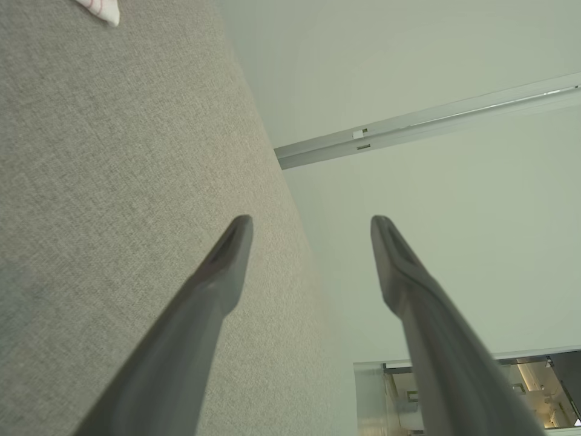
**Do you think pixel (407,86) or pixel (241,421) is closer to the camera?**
Pixel (241,421).

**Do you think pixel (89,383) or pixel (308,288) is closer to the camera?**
Pixel (89,383).

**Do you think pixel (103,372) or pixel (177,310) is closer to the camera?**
Pixel (177,310).

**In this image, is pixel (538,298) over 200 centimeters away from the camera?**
Nope.

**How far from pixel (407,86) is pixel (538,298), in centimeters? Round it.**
83 centimeters.

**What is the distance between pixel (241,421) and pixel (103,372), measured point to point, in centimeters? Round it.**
14 centimeters.

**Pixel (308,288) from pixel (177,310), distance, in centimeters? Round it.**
40 centimeters.

